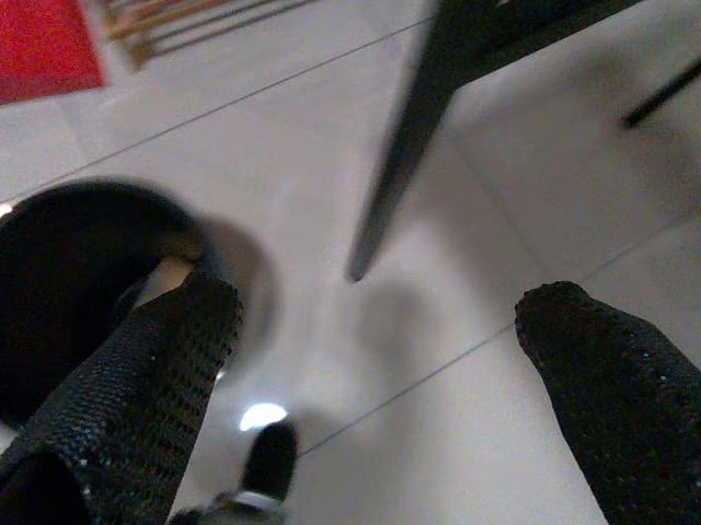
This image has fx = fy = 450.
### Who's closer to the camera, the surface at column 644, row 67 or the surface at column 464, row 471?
surface at column 464, row 471

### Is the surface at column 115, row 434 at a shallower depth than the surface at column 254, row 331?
Yes

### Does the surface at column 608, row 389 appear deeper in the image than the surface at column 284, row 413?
No

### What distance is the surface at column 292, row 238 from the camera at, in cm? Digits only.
69.8

